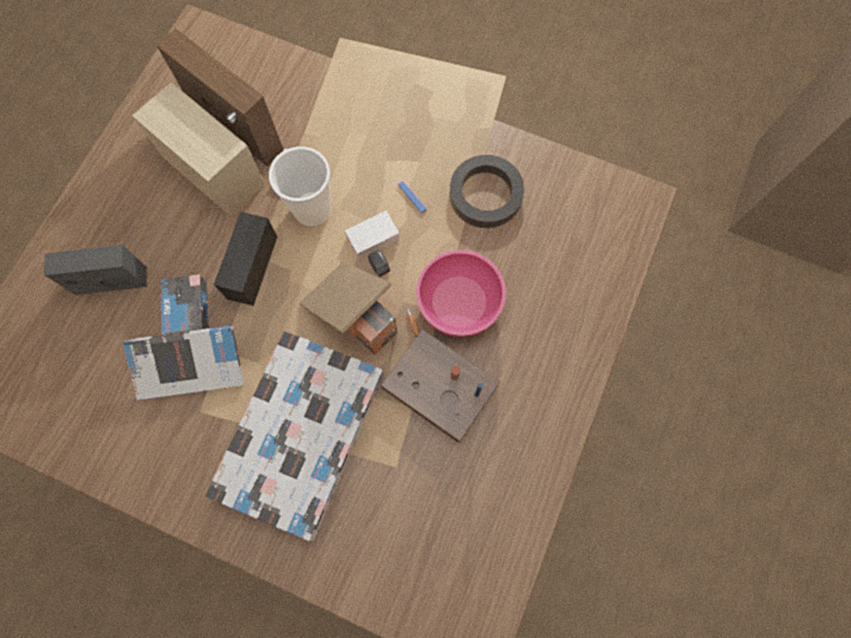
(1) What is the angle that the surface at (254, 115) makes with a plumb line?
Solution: 0°
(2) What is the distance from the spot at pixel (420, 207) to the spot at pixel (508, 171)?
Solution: 14 cm
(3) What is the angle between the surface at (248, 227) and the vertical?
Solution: 90°
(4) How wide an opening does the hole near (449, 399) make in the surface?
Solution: 3 cm
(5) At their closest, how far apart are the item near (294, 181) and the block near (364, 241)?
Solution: 4 cm
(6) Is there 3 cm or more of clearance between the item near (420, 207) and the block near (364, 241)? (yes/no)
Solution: yes
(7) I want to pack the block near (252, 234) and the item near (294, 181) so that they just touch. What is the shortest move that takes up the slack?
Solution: 3 cm
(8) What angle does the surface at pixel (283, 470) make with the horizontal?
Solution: 0°
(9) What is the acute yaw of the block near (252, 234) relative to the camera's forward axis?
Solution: 14°
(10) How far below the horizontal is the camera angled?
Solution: 73°
